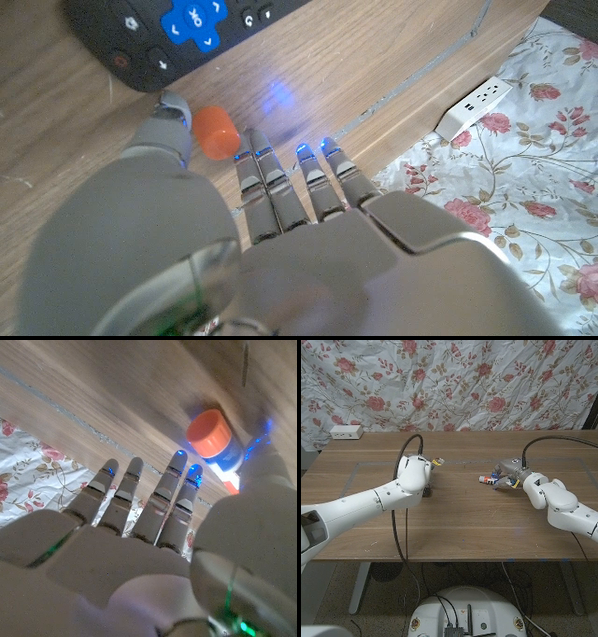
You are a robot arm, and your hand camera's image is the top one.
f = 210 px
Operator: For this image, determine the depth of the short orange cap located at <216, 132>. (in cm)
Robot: 13 cm.
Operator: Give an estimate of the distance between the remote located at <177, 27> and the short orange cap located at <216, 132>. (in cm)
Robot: 6 cm.
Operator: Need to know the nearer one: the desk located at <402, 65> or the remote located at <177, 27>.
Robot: The remote.
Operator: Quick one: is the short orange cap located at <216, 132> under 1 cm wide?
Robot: No.
